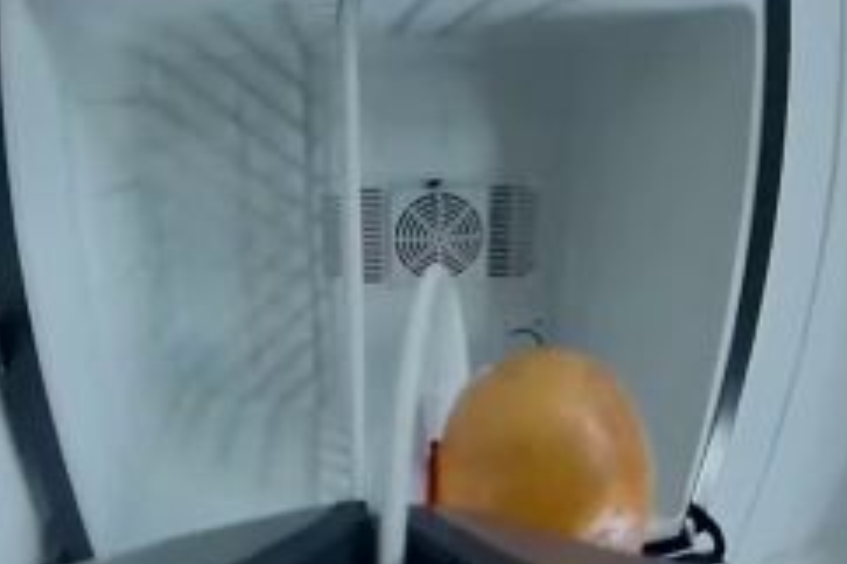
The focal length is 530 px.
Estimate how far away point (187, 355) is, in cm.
47.4
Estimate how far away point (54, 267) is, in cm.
26.1
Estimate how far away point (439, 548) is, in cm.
9.0
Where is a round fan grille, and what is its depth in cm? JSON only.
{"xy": [442, 232], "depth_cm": 47.7}
